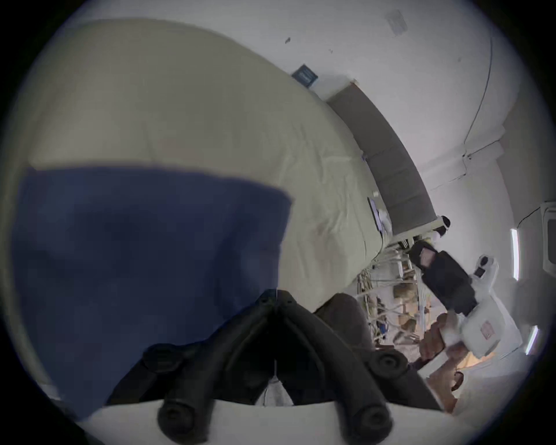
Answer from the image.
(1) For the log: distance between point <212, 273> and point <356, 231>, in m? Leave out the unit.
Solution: 0.399
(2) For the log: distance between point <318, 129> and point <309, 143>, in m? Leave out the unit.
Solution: 0.174
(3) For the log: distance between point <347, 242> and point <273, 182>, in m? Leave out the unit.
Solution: 0.237
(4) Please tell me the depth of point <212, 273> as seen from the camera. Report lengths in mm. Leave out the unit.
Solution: 137
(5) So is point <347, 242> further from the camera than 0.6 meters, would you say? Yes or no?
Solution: No.
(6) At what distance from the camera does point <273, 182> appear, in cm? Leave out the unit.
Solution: 23.8
